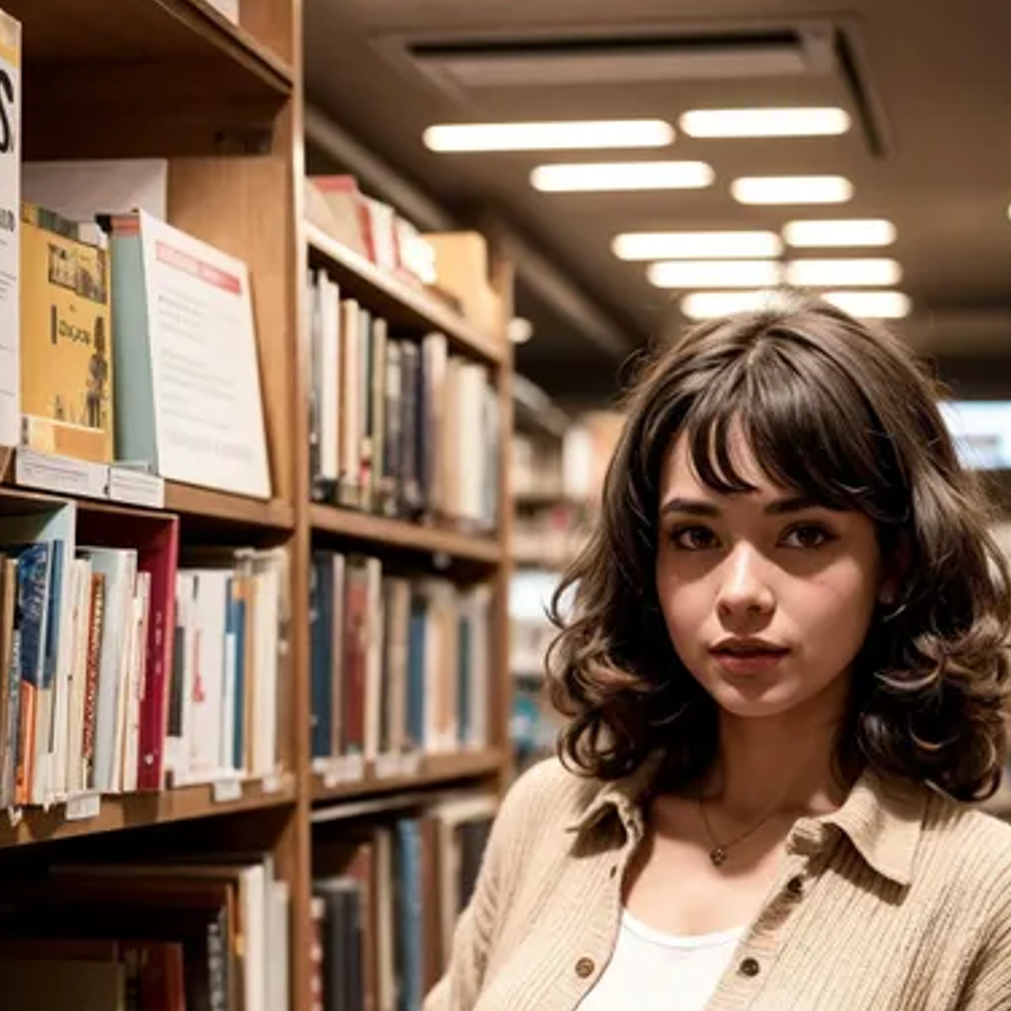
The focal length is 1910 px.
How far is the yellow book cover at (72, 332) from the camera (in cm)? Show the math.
Endpoints: (67, 219), (66, 457)
Physical size ~ 21.0 cm
Size in the image = sqrt((67 - 66)**2 + (457 - 219)**2) = 238 px
Depth = focal length * physical size / size in the image = 1910 * 21.0 / 238 = 168.5 cm
